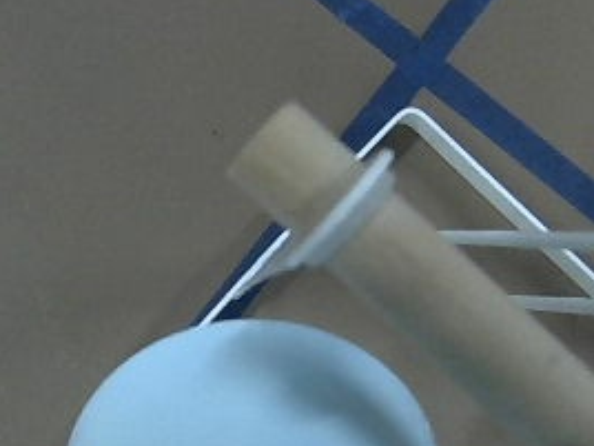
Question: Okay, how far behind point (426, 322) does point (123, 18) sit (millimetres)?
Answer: 177mm.

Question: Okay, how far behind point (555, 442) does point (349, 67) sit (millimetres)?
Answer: 179mm.

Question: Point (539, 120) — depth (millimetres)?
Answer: 319mm.

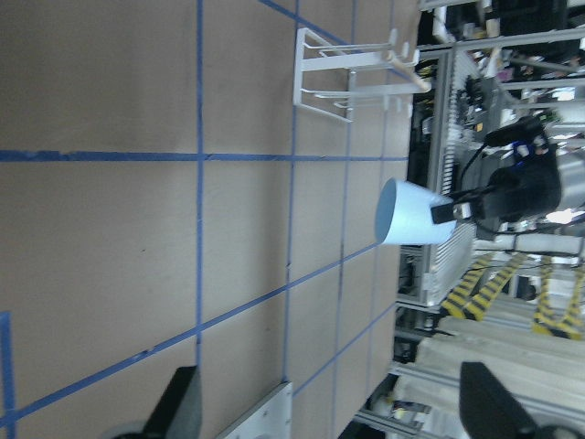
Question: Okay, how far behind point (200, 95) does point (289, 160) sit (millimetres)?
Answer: 207mm.

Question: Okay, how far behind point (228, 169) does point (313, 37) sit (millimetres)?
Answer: 125mm.

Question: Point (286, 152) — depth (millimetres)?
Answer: 803mm.

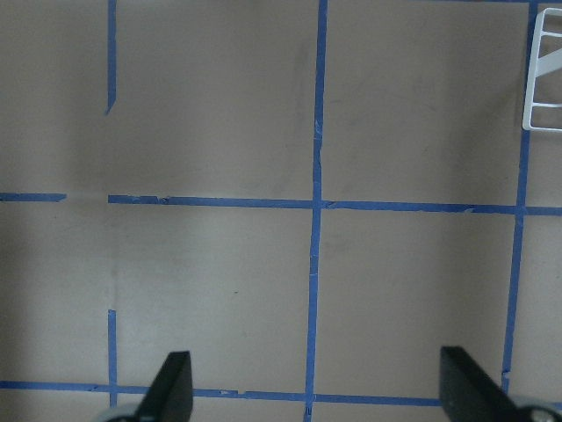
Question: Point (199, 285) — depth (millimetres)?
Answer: 493mm.

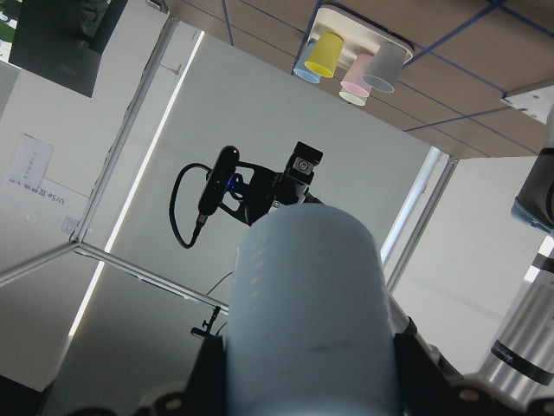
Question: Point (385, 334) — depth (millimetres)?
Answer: 138mm.

